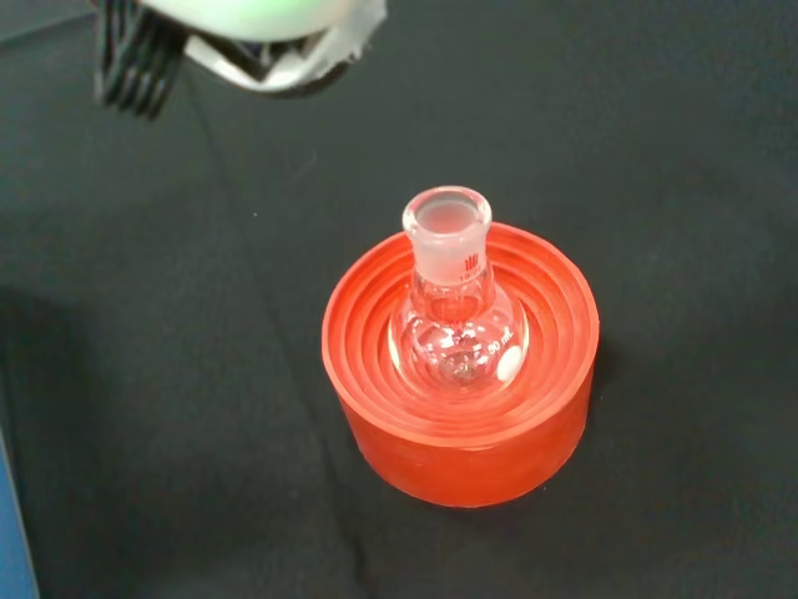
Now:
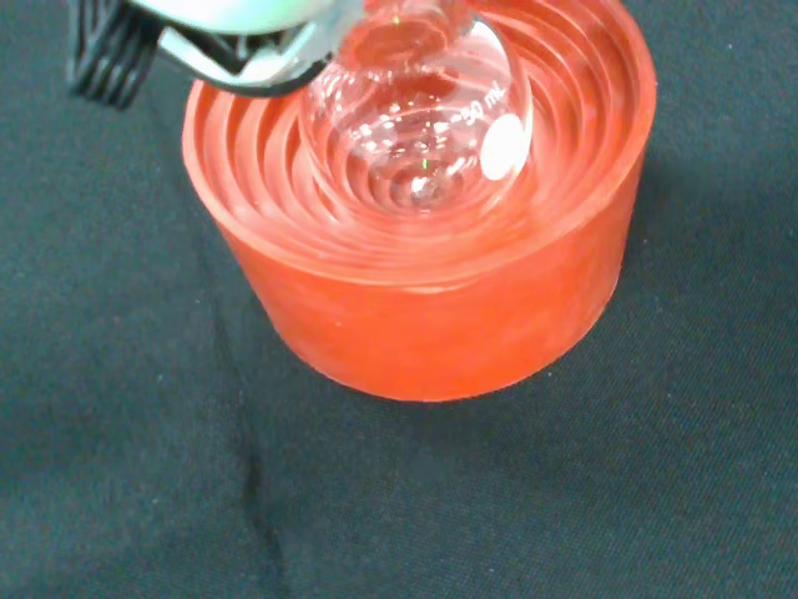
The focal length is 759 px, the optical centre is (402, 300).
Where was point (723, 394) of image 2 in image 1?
[651, 501]
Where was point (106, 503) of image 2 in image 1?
[267, 578]
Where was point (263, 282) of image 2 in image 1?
[371, 439]
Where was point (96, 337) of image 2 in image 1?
[246, 466]
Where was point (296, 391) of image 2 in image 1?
[382, 501]
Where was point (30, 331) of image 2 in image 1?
[201, 462]
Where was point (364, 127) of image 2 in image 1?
[429, 345]
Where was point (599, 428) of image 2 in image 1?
[576, 524]
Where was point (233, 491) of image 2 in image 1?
[348, 568]
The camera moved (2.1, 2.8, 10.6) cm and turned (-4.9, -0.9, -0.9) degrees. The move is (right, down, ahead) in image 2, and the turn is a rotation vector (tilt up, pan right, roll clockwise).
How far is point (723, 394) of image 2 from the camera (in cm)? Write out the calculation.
In image 1: (651, 501)
Lens distortion: small
Without the rotation = (651, 501) rotated by (4.9, 0.9, 0.9) degrees = (657, 438)
Shift in x = 657 − 723 = -66 px
Pixels from centre = 657 − 402 = 255 px
Depth = (focal length × move right − pixels from centre × move ahead) / shift = (759 × 2.1 − 255 × 10.6) / (-66) = (1593.9 − 2703) / (-66) = -1109.1 / (-66) = 16.8 cm
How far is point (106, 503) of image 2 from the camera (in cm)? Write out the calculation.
In image 1: (267, 578)
Lens distortion: small
Without the rotation = (267, 578) rotated by (4.9, 0.9, 0.9) degrees = (279, 504)
Shift in x = 279 − 106 = 173 px
Pixels from centre = 279 − 402 = -123 px
Depth = (focal length × move right − pixels from centre × move ahead) / shift = (759 × 2.1 − (-123) × 10.6) / 173 = (1593.9 − (-1303.8)) / 173 = 2897.7 / 173 = 16.7 cm
